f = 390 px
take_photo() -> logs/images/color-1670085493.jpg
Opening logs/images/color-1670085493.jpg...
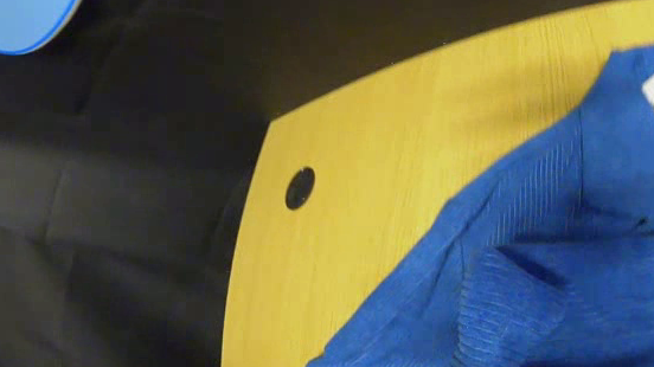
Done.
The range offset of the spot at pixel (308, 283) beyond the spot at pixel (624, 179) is 7.1 in.
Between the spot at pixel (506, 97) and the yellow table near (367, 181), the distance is 5.5 in.
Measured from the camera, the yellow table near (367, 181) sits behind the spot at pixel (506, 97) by 3.0 in.
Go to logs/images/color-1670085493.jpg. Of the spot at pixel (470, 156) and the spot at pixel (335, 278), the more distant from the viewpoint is the spot at pixel (335, 278).
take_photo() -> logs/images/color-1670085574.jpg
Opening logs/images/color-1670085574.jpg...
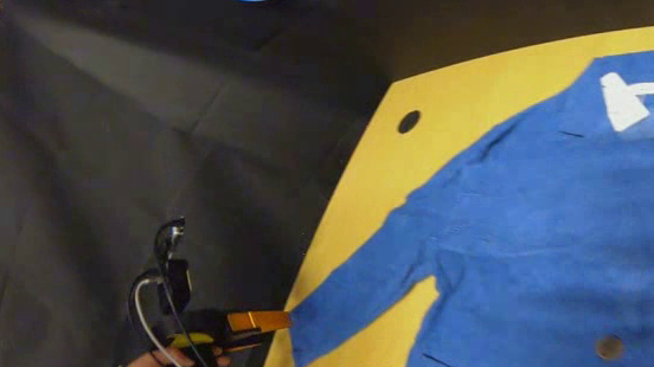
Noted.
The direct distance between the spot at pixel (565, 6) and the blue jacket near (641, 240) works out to 14.1 in.
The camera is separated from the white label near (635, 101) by 11.6 in.
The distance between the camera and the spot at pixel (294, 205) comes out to 39.9 in.
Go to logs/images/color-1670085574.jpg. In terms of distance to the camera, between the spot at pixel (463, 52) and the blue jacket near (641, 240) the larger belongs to the spot at pixel (463, 52).
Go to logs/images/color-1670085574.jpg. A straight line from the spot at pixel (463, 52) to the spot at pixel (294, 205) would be 24.5 in long.
